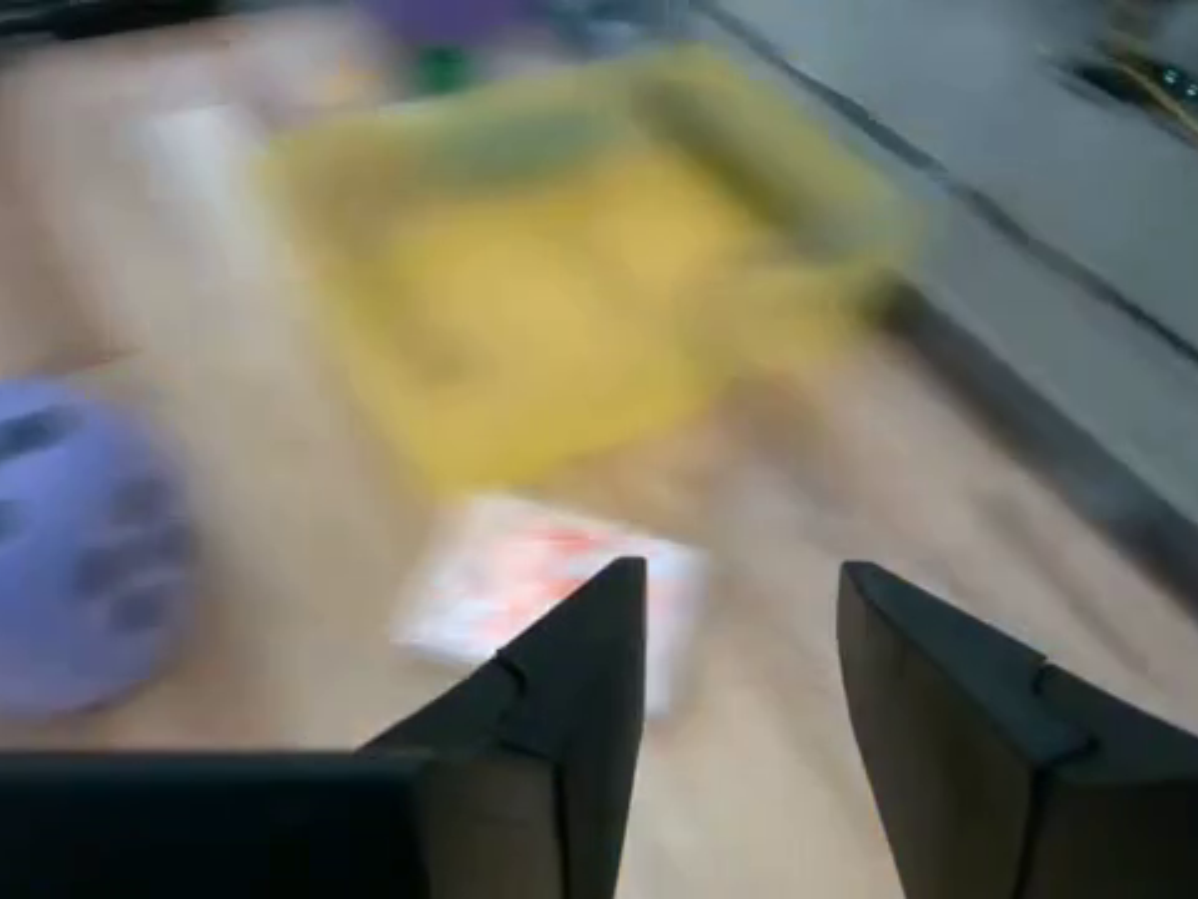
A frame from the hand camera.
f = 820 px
the yellow bin seen at x=595, y=238 width, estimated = 260 millimeters
farther item, the yellow bin seen at x=595, y=238 vs the purple die seen at x=28, y=513 = the yellow bin
